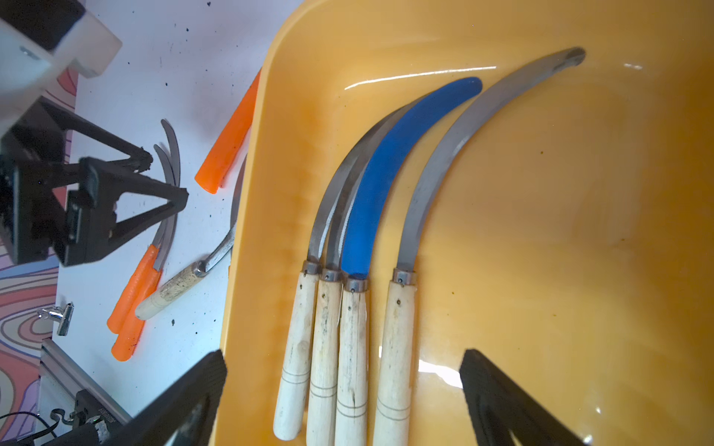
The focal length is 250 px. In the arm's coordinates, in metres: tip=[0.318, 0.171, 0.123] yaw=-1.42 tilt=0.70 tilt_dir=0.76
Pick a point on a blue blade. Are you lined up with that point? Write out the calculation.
Blue blade: pixel (457, 91)
Where the gripper would land, going straight down: (401, 313)
Error right in the image ~ 0.039 m
Error up in the image ~ 0.147 m
Image right, in the arm's axes = (cos(yaw), sin(yaw)) = (cos(-1.42), sin(-1.42)) = (0.150, -0.989)
Image up, in the arm's axes = (-sin(yaw), cos(yaw)) = (0.989, 0.150)
Move = error right * image right + error up * image up = 0.039 * (0.150, -0.989) + 0.147 * (0.989, 0.150) = (0.151, -0.017) m
Goal = tip + move = (0.318, 0.171) + (0.151, -0.017) = (0.469, 0.154) m
Distance to move = sqrt(0.151**2 + (-0.017)**2) = 0.152 m
Lined up (within 0.02 m)? 0.152 >= 0.02, so no
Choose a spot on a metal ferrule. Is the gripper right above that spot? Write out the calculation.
Metal ferrule: pixel (405, 277)
Where the gripper would land, going straight down: (401, 313)
Error right in the image ~ 0.002 m
Error up in the image ~ 0.023 m
Image right, in the arm's axes = (cos(yaw), sin(yaw)) = (cos(-1.42), sin(-1.42)) = (0.150, -0.989)
Image up, in the arm's axes = (-sin(yaw), cos(yaw)) = (0.989, 0.150)
Move = error right * image right + error up * image up = 0.002 * (0.150, -0.989) + 0.023 * (0.989, 0.150) = (0.023, 0.001) m
Goal = tip + move = (0.318, 0.171) + (0.023, 0.001) = (0.341, 0.172) m
Distance to move = sqrt(0.023**2 + 0.001**2) = 0.023 m
Lined up (within 0.02 m)? 0.023 >= 0.02, so no
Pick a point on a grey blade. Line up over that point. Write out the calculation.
Grey blade: pixel (541, 68)
Where the gripper would land, going straight down: (401, 313)
Error right in the image ~ 0.088 m
Error up in the image ~ 0.146 m
Image right, in the arm's axes = (cos(yaw), sin(yaw)) = (cos(-1.42), sin(-1.42)) = (0.150, -0.989)
Image up, in the arm's axes = (-sin(yaw), cos(yaw)) = (0.989, 0.150)
Move = error right * image right + error up * image up = 0.088 * (0.150, -0.989) + 0.146 * (0.989, 0.150) = (0.158, -0.065) m
Goal = tip + move = (0.318, 0.171) + (0.158, -0.065) = (0.476, 0.106) m
Distance to move = sqrt(0.158**2 + (-0.065)**2) = 0.171 m
Already lined up (within 0.02 m)? 0.171 >= 0.02, so no
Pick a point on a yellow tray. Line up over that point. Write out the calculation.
Yellow tray: pixel (566, 253)
Where the gripper would land, going straight down: (401, 313)
Error right in the image ~ 0.097 m
Error up in the image ~ 0.040 m
Image right, in the arm's axes = (cos(yaw), sin(yaw)) = (cos(-1.42), sin(-1.42)) = (0.150, -0.989)
Image up, in the arm's axes = (-sin(yaw), cos(yaw)) = (0.989, 0.150)
Move = error right * image right + error up * image up = 0.097 * (0.150, -0.989) + 0.040 * (0.989, 0.150) = (0.054, -0.090) m
Goal = tip + move = (0.318, 0.171) + (0.054, -0.090) = (0.372, 0.081) m
Distance to move = sqrt(0.054**2 + (-0.090)**2) = 0.105 m
Already lined up (within 0.02 m)? 0.105 >= 0.02, so no
